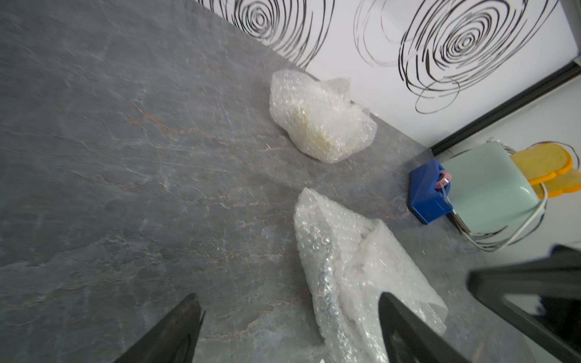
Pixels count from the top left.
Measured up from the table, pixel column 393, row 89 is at 63 millimetres.
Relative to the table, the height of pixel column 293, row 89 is 67 millimetres.
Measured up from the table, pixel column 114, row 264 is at 0 millimetres.
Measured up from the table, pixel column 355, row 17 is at 121 millimetres.
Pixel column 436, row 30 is 200 millimetres above the table.
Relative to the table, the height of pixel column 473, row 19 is 252 millimetres.
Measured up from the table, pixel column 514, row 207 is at 125 millimetres.
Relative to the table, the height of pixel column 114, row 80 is 0 millimetres.
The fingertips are 118 millimetres off the table.
